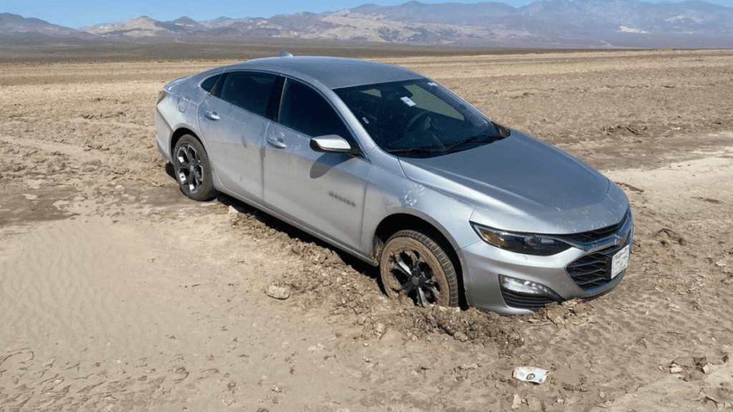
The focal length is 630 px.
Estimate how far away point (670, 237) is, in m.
6.035
